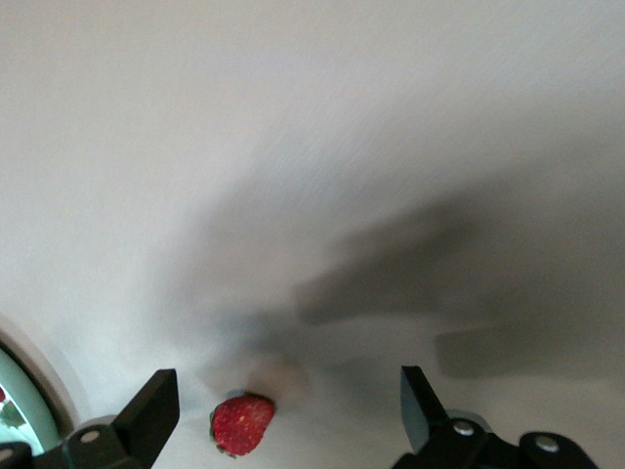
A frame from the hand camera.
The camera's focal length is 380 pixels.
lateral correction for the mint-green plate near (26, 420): 23.8 centimetres to the left
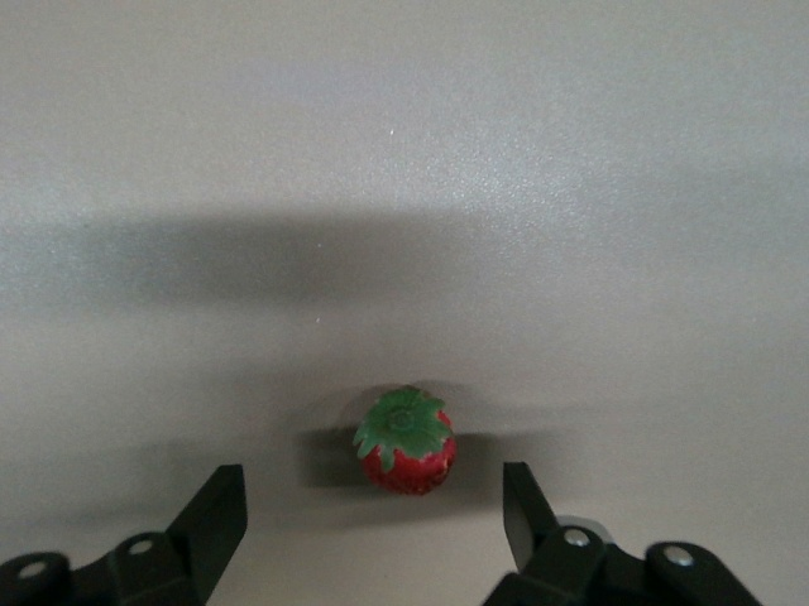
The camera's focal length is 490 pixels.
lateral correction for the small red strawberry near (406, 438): 1.0 centimetres to the right
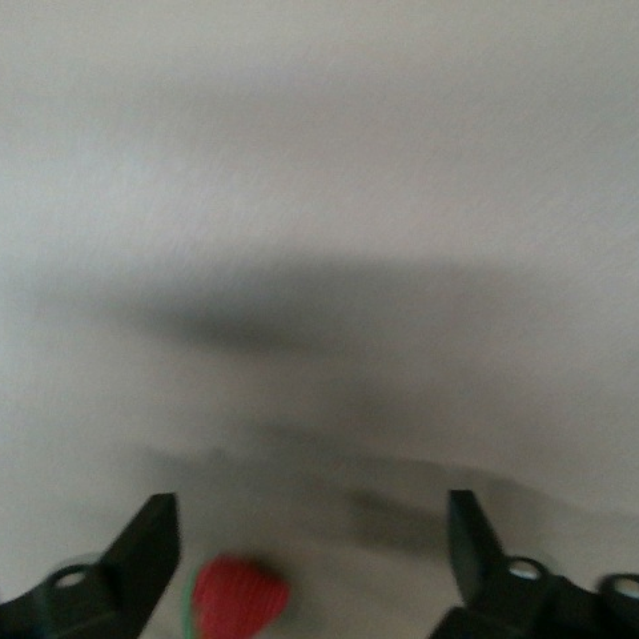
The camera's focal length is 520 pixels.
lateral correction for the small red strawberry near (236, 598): 2.8 centimetres to the left
